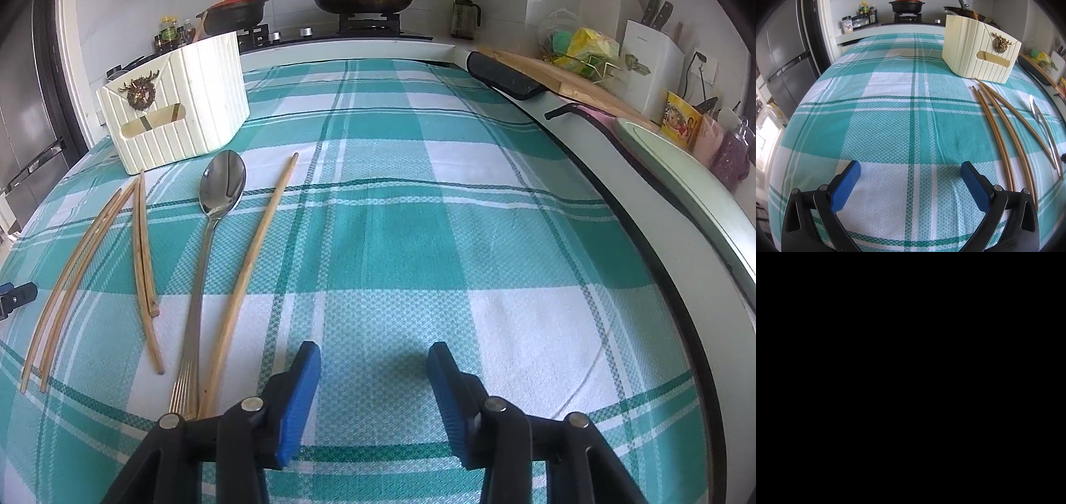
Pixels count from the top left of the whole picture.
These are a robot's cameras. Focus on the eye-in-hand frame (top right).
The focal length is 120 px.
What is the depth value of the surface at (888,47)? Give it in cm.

33

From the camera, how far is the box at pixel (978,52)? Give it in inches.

6

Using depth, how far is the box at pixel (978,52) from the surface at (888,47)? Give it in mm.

296

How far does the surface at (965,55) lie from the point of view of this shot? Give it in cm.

17

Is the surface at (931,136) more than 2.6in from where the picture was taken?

yes

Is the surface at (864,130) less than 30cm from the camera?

yes

